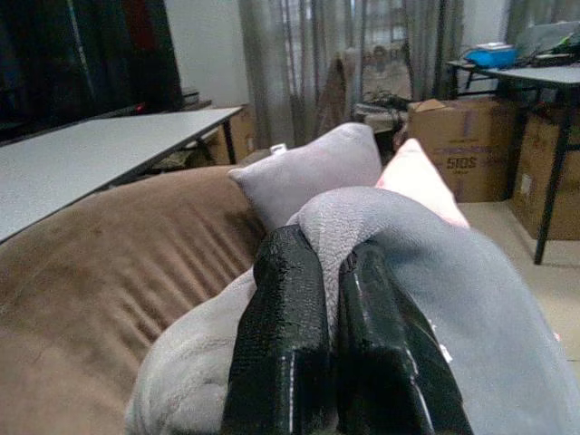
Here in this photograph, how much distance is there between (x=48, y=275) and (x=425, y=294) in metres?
0.47

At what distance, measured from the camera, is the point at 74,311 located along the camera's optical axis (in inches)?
16.91

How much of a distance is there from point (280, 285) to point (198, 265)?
56.8cm

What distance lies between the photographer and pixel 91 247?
1.641ft

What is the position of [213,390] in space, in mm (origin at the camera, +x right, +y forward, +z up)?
(-17, 81, -38)

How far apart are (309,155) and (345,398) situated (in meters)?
0.59

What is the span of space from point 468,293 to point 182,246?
54.5 centimetres

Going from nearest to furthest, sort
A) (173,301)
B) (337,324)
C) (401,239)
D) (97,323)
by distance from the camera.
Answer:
1. (337,324)
2. (401,239)
3. (97,323)
4. (173,301)

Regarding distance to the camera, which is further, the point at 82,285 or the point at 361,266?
the point at 82,285

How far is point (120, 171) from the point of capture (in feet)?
2.62

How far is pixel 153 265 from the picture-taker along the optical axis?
0.55m

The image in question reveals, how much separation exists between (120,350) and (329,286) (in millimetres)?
453

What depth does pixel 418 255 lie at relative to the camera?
0.338ft

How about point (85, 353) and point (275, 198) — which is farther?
point (275, 198)

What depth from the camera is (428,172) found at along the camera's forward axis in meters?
0.60

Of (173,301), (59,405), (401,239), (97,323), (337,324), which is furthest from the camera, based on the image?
(173,301)

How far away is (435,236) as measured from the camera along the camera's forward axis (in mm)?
108

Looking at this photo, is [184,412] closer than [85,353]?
Yes

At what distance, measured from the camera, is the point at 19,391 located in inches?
13.21

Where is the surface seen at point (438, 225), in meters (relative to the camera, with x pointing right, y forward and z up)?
(0.044, 0.112, -0.002)

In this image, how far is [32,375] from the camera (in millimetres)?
353

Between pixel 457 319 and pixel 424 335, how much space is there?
49 mm

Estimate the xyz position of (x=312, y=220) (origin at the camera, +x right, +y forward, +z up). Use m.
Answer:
(0.005, 0.085, -0.001)
